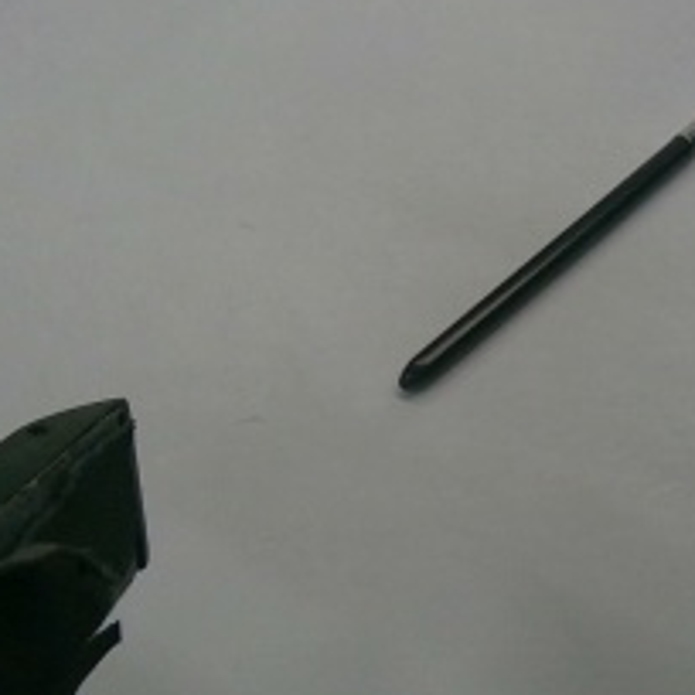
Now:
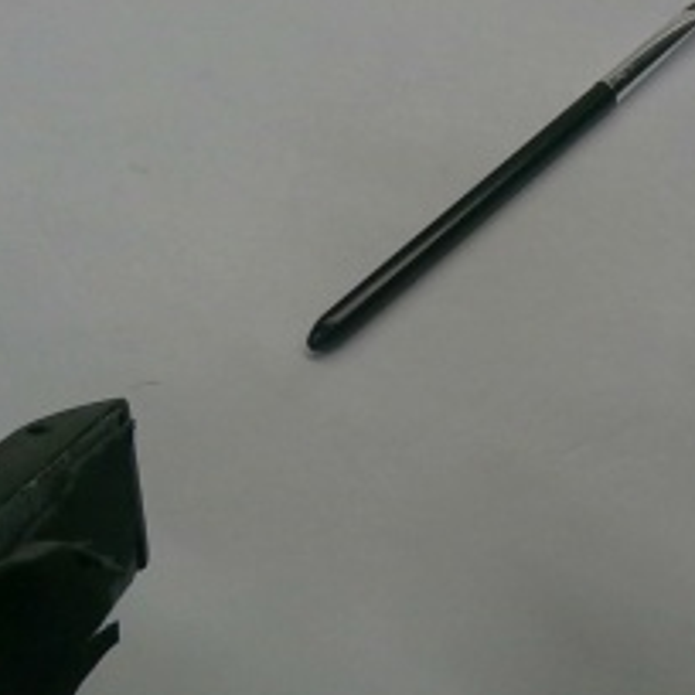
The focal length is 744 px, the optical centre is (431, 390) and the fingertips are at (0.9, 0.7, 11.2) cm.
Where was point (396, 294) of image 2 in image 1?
[483, 338]
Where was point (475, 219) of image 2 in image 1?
[558, 267]
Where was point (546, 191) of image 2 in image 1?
[627, 239]
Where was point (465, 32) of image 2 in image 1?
[547, 93]
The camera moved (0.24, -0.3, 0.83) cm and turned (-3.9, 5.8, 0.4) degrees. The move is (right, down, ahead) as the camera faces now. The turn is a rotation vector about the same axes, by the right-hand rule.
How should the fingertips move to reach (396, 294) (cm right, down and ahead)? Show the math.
In image 1: (483, 338)
Lens distortion: small
Without the rotation = (483, 338) rotated by (3.9, -5.8, -0.4) degrees = (407, 287)
Parallax in x = 407 − 396 = 11 px
Pixels from centre = 407 − 431 = -24 px
Depth = (focal length × move right − pixels from centre × move ahead) ÷ parallax = (744 × 0.24 − (-24) × 0.83) ÷ 11 = (178.56 − (-19.92)) ÷ 11 = 198.48 ÷ 11 = 18.0 cm
Right of the camera = (x − centre x) × depth ÷ focal length = (396 − 431) × 18.0 ÷ 744 = -0.8 cm
Down from the camera = (y − centre y) × depth ÷ focal length = (294 − 390) × 18.0 ÷ 744 = -2.3 cm
From the fingertips = (right, down, depth) − fingertips = (-0.8, -2.3, 18.0) − (0.9, 0.7, 11.2) = (-1.7, -3.0, 6.8) cm
Is that point where the fingertips would close? no
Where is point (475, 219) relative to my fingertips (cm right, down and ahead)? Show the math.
In image 1: (558, 267)
Lens distortion: small
Without the rotation = (558, 267) rotated by (3.9, -5.8, -0.4) degrees = (482, 215)
Parallax in x = 482 − 475 = 7 px, too small to triangulate
Depth by eye ≈ 18.4 cm
Right of the camera = (x − centre x) × depth ÷ focal length = (475 − 431) × 18.4 ÷ 744 = 1.1 cm
Down from the camera = (y − centre y) × depth ÷ focal length = (219 − 390) × 18.4 ÷ 744 = -4.2 cm
From the fingertips = (right, down, depth) − fingertips = (1.1, -4.2, 18.4) − (0.9, 0.7, 11.2) = (0.2, -4.9, 7.2) cm
Is that point where the fingertips would close? no
